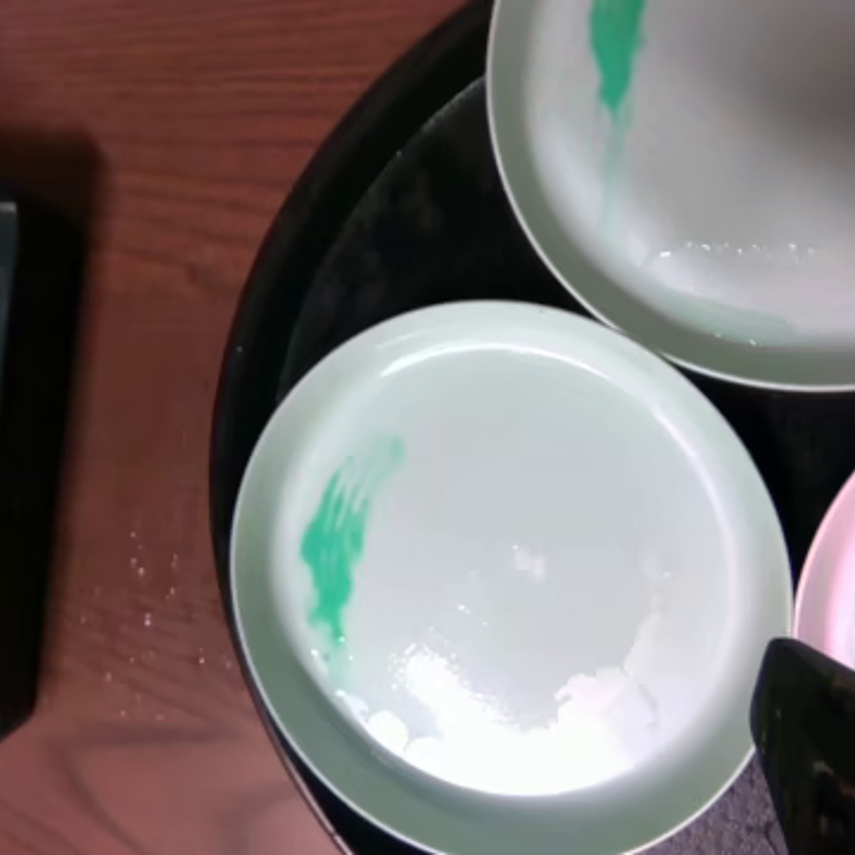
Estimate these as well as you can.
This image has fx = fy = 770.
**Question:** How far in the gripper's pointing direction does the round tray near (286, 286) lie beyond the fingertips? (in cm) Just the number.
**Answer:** 21.0

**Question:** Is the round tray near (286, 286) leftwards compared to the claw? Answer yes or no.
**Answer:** yes

